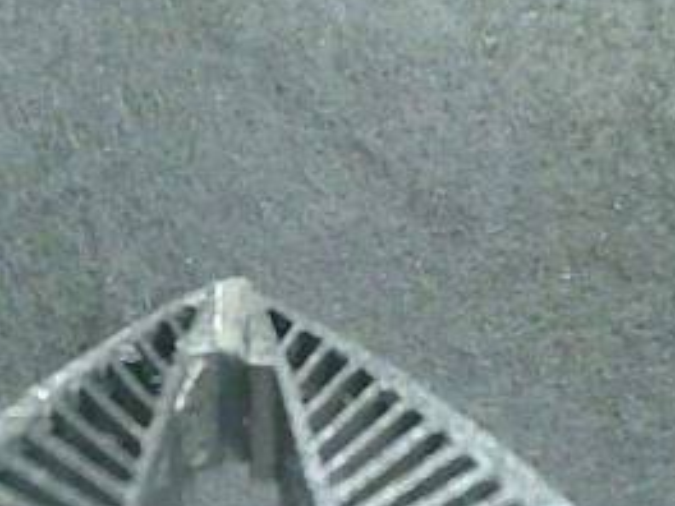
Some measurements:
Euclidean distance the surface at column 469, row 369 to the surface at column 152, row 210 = 4.8 cm
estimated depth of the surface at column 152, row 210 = 16.0 cm
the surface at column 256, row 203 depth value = 16.2 cm
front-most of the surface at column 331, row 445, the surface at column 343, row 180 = the surface at column 331, row 445
